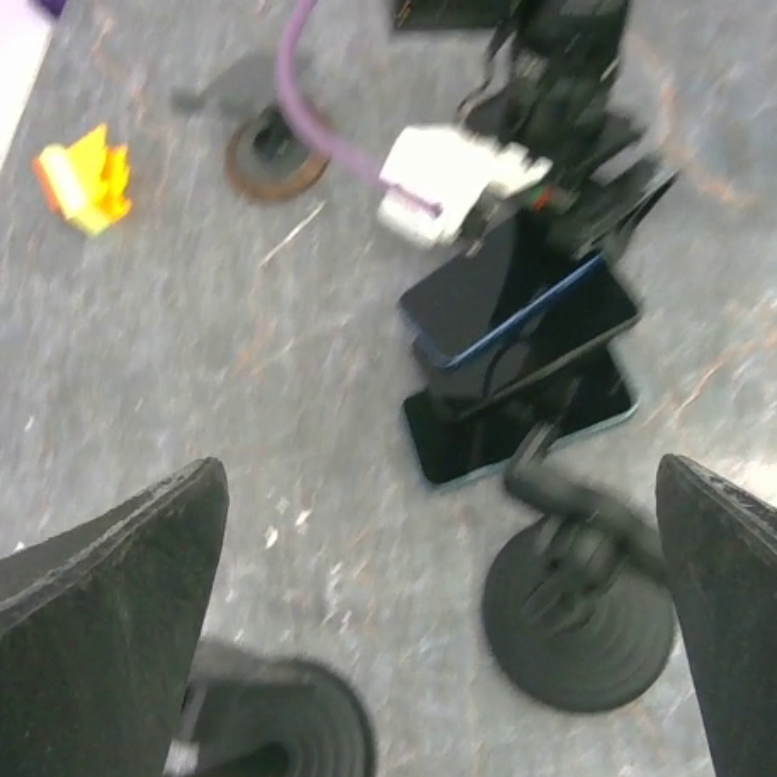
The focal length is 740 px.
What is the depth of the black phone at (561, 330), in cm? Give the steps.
Physical size ~ 14.5 cm
Edges: (428, 385), (634, 301)
Size in pixels = sqrt((634 - 428)**2 + (385 - 301)**2) = 222 px
Distance from the camera = focal length * physical size / size in pixels = 740 * 14.5 / 222 = 48.3 cm
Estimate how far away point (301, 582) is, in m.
0.479
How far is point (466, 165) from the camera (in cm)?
38.8
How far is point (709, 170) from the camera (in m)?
0.505
